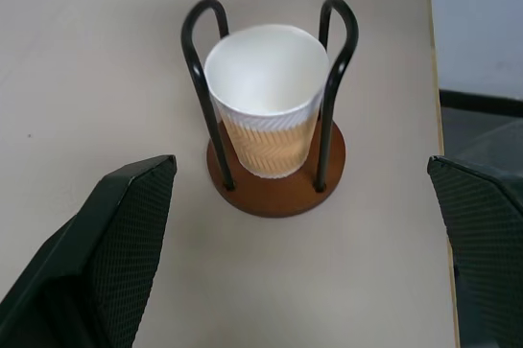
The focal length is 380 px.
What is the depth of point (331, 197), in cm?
27.0
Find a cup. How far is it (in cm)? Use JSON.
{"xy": [266, 70], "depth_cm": 23.2}
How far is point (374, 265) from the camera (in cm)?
24.2
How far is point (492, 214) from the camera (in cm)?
7.5
